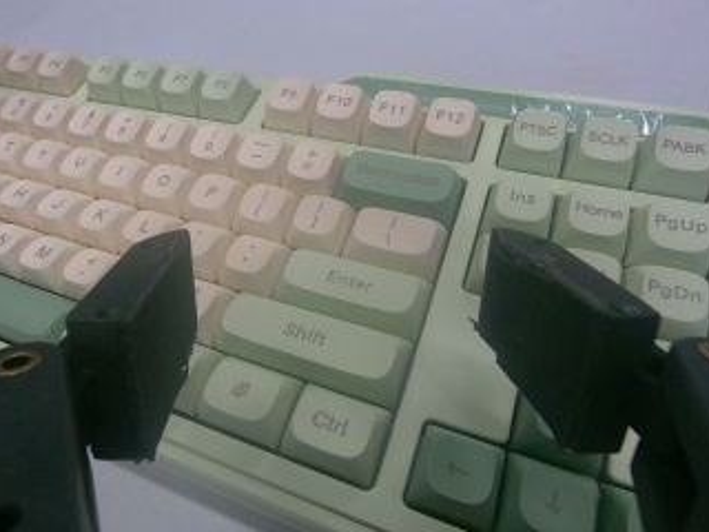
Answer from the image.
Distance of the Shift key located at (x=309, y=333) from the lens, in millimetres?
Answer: 124 millimetres
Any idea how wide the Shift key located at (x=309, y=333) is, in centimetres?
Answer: 1.6 centimetres
